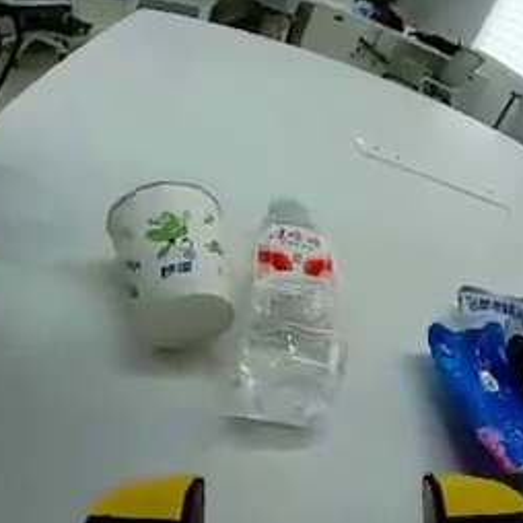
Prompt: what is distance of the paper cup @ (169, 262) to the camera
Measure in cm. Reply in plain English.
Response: The camera is separated from the paper cup @ (169, 262) by 21.1 centimetres.

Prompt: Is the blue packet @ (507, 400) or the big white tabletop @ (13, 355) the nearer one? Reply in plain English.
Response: From the camera's viewpoint, the closer of the blue packet @ (507, 400) and the big white tabletop @ (13, 355) is the big white tabletop.

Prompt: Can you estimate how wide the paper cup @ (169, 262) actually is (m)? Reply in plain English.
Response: The estimated width of the paper cup @ (169, 262) is 0.059 metres.

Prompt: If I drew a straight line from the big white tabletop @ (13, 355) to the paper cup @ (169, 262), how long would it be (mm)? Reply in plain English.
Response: The distance of the big white tabletop @ (13, 355) from the paper cup @ (169, 262) is about 106 millimetres.

